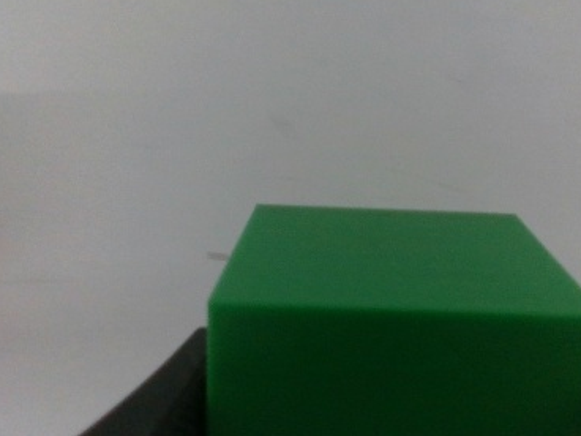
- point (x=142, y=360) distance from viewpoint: 29 centimetres
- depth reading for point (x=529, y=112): 28 centimetres
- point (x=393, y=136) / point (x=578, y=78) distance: 8 centimetres
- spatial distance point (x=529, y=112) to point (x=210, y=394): 22 centimetres
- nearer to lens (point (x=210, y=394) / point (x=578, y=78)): point (x=210, y=394)
